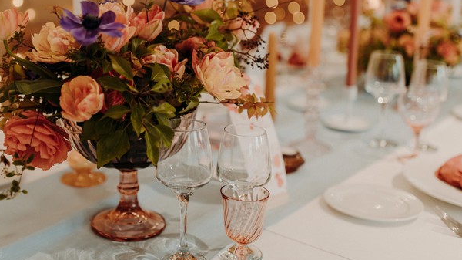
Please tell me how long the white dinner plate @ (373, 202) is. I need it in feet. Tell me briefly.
Roughly 0.5 feet at its longest.
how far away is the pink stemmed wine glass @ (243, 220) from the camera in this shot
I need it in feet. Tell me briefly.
Looks like 3.9 feet.
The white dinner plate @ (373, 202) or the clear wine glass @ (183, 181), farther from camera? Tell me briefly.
The white dinner plate is deeper.
